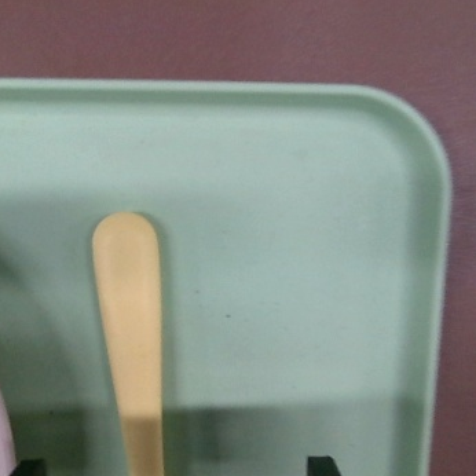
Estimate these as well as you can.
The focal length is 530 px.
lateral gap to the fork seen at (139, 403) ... left: 1.5 centimeters
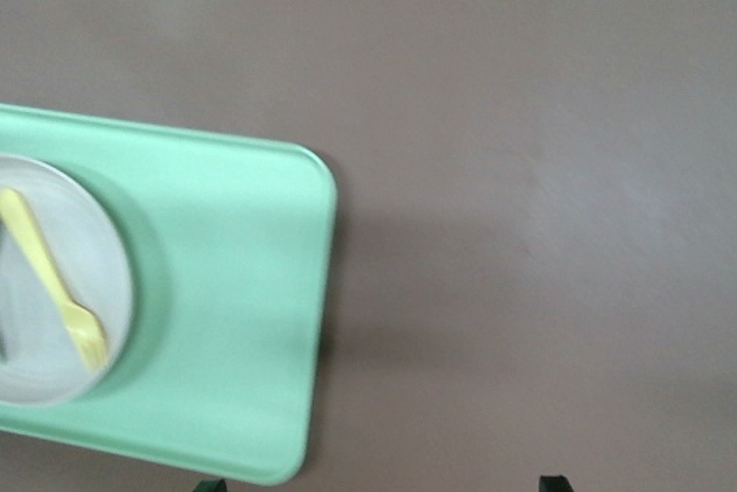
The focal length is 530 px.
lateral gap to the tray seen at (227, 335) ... left: 13.9 centimeters
